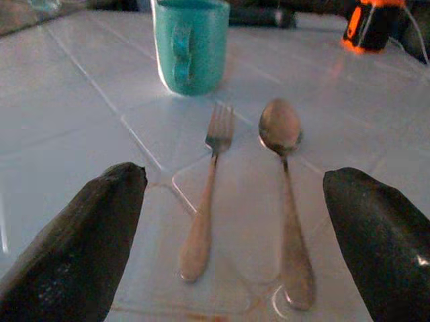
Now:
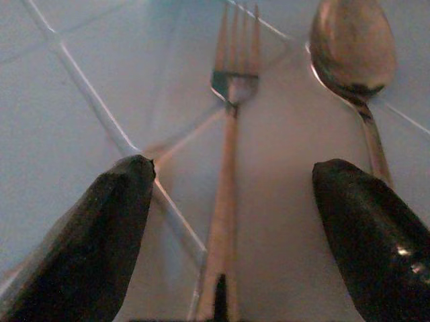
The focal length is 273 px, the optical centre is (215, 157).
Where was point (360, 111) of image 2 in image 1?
[282, 159]
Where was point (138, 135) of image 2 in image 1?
[166, 163]
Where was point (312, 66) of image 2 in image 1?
[259, 136]
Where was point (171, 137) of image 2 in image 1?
[183, 165]
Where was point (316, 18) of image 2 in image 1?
[263, 113]
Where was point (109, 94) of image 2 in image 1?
[151, 143]
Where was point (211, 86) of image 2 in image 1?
[205, 143]
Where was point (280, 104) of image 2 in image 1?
[240, 153]
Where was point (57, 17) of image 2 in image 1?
[119, 104]
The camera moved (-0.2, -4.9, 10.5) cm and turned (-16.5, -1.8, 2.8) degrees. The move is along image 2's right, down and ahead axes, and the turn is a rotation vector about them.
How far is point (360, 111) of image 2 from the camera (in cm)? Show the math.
Match in image 1: (282, 159)
Lens distortion: small
Corrected for the turn = (282, 159) rotated by (16.5, 1.8, -2.8) degrees = (292, 74)
Parallax in x = 292 − 360 = -68 px
Pixels from centre = 292 − 215 = 77 px
Depth = (focal length × move right − pixels from centre × move ahead) / parallax = (273 × (-0.2) − 77 × 10.5) / (-68) = (-54.6 − 808.5) / (-68) = -863.1 / (-68) = 12.7 cm
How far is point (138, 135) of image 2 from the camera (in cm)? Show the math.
Match in image 1: (166, 163)
Lens distortion: small
Corrected for the turn = (166, 163) rotated by (16.5, 1.8, -2.8) degrees = (172, 85)
Parallax in y = 85 − 135 = -50 px
Pixels from centre = 85 − 157 = -72 px
Depth = (focal length × move down − pixels from centre × move ahead) / parallax = (273 × (-4.9) − (-72) × 10.5) / (-50) = (-1337.7 − (-756)) / (-50) = -581.7 / (-50) = 11.6 cm
